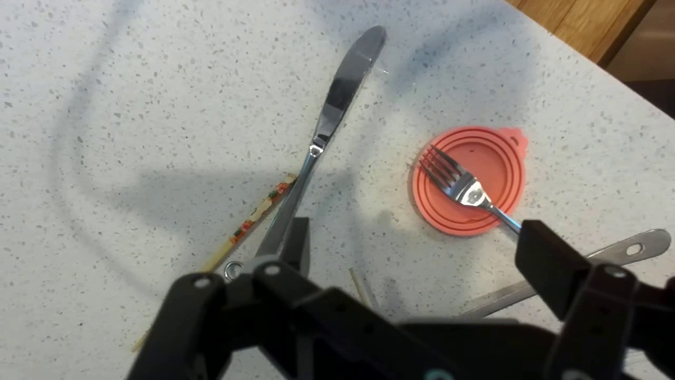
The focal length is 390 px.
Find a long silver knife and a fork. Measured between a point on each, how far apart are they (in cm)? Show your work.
Long silver knife: pixel (362, 56), depth ~ 29.4 cm
Fork: pixel (455, 181), depth ~ 31.4 cm
Difference across the image ~ 12.2 cm
Depth difference = 31.4 - 29.4 = 2.0 cm
Total distance = sqrt(difference across the image**2 + depth difference**2) = sqrt(12.2**2 + 2.0**2) = 12.4 cm
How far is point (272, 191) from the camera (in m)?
0.319
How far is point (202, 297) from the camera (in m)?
0.100
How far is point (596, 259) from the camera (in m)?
0.343
